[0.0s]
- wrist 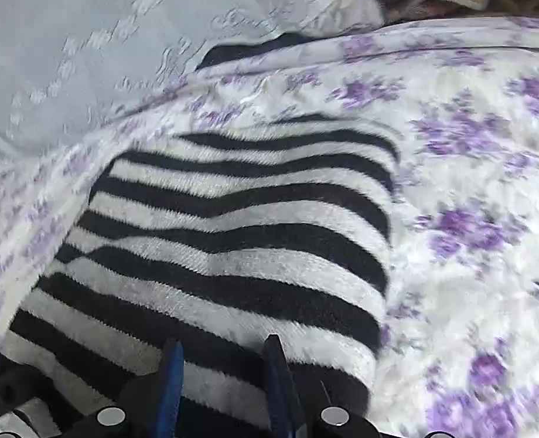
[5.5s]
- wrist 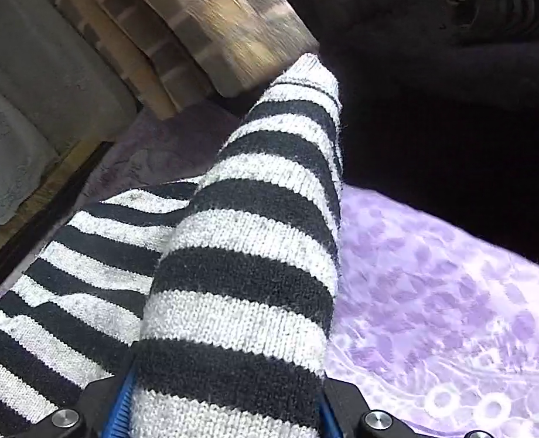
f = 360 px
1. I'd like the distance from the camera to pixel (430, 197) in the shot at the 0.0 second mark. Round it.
The z-distance from the camera to pixel (430, 197) in the shot at the 0.0 second mark is 20 centimetres.
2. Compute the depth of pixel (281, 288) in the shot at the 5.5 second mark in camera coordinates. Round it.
From where the picture was taken, pixel (281, 288) in the shot at the 5.5 second mark is about 9 centimetres away.
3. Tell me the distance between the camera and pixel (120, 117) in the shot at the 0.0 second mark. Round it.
The picture puts pixel (120, 117) in the shot at the 0.0 second mark at a depth of 57 centimetres.
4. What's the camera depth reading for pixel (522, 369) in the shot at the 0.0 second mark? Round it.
Pixel (522, 369) in the shot at the 0.0 second mark appears at a camera distance of 11 centimetres.
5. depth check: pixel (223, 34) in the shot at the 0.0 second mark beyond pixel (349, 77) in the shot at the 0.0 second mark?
yes
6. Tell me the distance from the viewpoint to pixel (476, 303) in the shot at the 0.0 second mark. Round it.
Pixel (476, 303) in the shot at the 0.0 second mark is at a depth of 14 centimetres.
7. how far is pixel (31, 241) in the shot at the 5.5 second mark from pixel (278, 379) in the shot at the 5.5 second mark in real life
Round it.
The 3D distance between pixel (278, 379) in the shot at the 5.5 second mark and pixel (31, 241) in the shot at the 5.5 second mark comes to 72 centimetres.
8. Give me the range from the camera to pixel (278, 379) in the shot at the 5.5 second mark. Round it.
Relative to the camera, pixel (278, 379) in the shot at the 5.5 second mark sits at a depth of 8 centimetres.
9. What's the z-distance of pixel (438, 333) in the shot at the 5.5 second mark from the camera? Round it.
The range from the camera to pixel (438, 333) in the shot at the 5.5 second mark is 13 centimetres.
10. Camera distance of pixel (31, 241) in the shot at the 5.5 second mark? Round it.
Measured from the camera, pixel (31, 241) in the shot at the 5.5 second mark is 61 centimetres away.
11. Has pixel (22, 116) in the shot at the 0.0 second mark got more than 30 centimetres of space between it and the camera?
yes
